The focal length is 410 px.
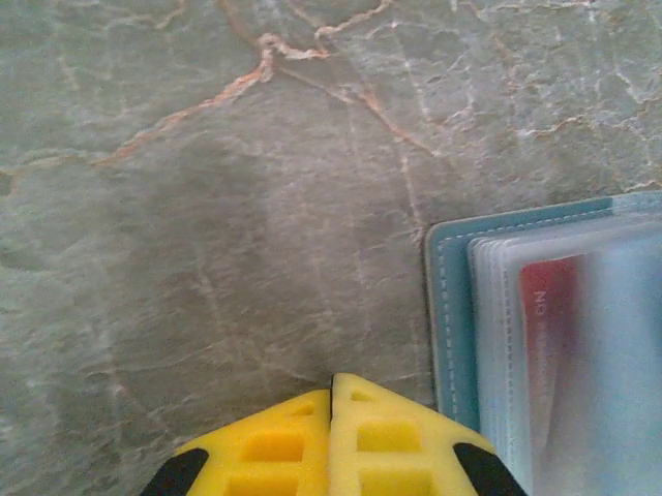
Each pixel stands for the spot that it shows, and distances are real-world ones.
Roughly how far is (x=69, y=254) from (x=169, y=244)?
18 millimetres

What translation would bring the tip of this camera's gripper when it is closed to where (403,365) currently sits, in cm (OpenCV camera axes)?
(1.8, -0.6, 0.7)

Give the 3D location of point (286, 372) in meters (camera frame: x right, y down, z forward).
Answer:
(-0.009, 0.028, 0.091)

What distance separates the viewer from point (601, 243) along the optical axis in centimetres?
9.6

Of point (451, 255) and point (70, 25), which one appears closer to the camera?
point (70, 25)

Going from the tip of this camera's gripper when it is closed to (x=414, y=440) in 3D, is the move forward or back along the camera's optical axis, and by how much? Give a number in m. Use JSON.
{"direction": "back", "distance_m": 0.024}

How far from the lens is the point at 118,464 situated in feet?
0.27

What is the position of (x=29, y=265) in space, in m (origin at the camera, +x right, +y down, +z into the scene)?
(-0.055, 0.003, 0.074)

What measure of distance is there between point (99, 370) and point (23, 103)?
5.1 centimetres

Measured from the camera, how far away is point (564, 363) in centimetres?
9.5

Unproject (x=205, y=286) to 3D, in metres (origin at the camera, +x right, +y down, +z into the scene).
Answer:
(-0.025, 0.008, 0.084)

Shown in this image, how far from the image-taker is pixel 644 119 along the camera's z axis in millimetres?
116

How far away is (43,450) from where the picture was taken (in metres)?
0.08

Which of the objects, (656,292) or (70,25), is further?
(656,292)

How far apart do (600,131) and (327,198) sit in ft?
0.27

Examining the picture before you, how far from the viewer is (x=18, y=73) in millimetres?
71

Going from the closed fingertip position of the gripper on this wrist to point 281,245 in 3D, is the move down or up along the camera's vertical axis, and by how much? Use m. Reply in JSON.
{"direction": "up", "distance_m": 0.035}

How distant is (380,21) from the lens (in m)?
0.09

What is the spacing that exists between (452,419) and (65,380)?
8.8cm

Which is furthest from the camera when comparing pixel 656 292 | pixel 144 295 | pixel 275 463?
pixel 656 292

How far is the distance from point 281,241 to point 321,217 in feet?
0.03

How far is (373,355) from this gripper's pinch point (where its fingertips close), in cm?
1.4

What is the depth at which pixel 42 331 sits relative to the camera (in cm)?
7.6

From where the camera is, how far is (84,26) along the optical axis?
73 mm

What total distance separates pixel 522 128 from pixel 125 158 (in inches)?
3.69

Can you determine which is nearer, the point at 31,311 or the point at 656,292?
the point at 31,311

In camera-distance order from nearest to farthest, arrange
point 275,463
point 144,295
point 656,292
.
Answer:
point 275,463, point 144,295, point 656,292
